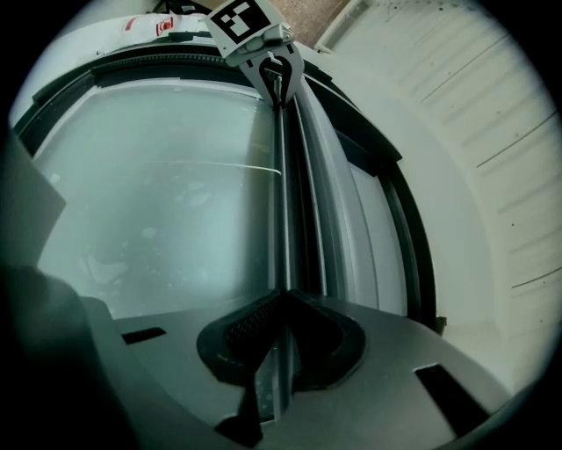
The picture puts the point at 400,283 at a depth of 42.7 cm.
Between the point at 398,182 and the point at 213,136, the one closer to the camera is the point at 213,136.
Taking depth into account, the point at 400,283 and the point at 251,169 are 68.4 cm apart.
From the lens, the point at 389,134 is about 63.5 cm away.
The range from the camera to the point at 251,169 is 21.5 cm.
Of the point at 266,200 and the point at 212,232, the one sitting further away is the point at 266,200.
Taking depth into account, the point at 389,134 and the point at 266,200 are 101.4 cm apart.
